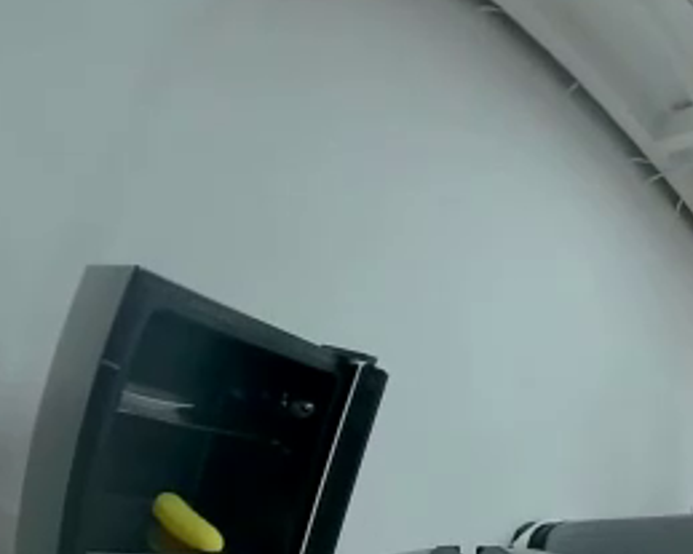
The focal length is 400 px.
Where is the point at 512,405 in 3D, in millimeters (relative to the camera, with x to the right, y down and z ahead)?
(674, 532, 1517)

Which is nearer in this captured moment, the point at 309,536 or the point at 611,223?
the point at 309,536

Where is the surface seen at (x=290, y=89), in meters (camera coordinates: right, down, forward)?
(-0.208, -0.635, 1.396)

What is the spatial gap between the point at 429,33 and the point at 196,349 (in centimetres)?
155.1

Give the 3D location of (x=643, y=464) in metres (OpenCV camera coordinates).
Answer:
(1.657, 1.059, 1.718)

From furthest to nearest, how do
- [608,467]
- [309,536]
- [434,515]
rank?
[608,467] > [434,515] > [309,536]

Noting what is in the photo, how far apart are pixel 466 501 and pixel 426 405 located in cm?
45.9

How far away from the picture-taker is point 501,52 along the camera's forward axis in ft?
5.63

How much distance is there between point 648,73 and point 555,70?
0.49m

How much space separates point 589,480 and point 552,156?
1.64 metres

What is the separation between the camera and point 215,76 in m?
1.31

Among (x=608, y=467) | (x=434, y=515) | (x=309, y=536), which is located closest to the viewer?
(x=309, y=536)

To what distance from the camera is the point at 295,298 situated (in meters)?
1.33

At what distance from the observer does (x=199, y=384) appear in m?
0.75

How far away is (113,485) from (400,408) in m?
0.94

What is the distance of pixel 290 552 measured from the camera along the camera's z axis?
0.60 meters

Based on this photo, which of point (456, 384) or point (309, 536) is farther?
point (456, 384)

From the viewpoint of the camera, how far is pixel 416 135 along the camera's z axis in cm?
152.8

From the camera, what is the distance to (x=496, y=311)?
1543 millimetres

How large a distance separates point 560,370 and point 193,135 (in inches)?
66.72

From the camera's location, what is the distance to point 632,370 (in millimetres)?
1756

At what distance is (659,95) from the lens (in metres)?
1.67

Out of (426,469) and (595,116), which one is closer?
(426,469)
